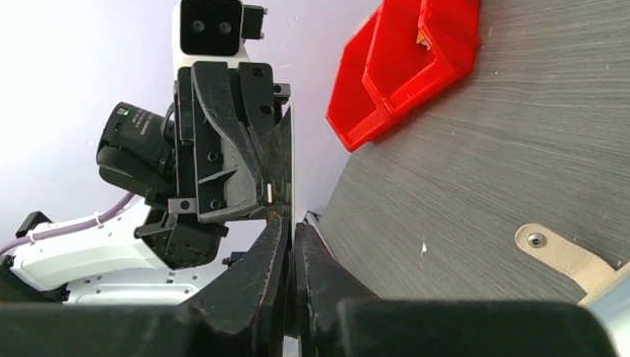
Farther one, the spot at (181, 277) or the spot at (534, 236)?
The spot at (181, 277).
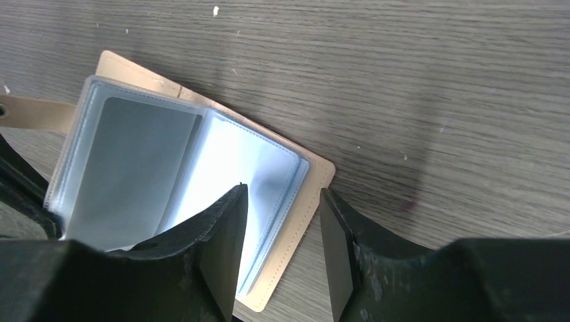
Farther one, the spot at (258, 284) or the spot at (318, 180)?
The spot at (258, 284).
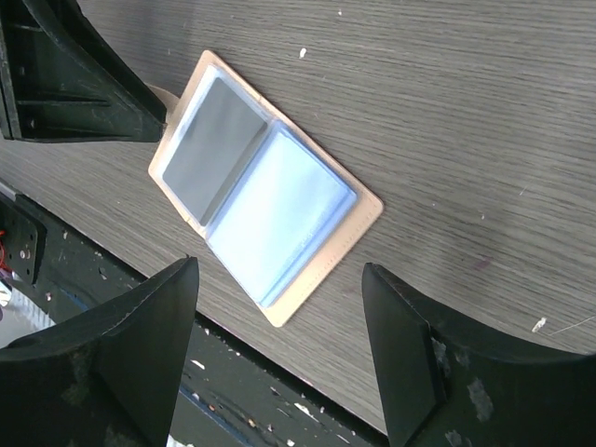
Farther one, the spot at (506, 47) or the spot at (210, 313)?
The spot at (210, 313).
